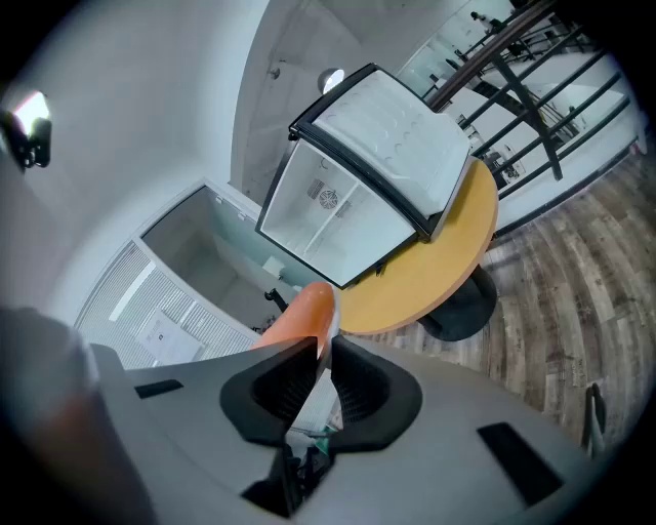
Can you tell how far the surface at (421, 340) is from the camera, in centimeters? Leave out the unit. 90
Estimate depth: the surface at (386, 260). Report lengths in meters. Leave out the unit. 0.55
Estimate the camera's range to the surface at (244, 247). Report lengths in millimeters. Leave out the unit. 2015
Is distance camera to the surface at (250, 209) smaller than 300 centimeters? yes
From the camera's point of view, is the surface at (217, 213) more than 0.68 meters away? yes
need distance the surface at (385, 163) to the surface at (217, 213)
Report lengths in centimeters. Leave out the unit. 205
